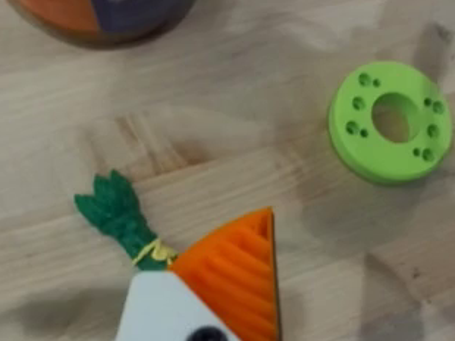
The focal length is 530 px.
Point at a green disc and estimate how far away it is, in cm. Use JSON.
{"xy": [385, 83], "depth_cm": 38.4}
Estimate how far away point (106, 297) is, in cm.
32.7
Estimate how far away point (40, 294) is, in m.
0.32
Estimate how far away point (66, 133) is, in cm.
34.4
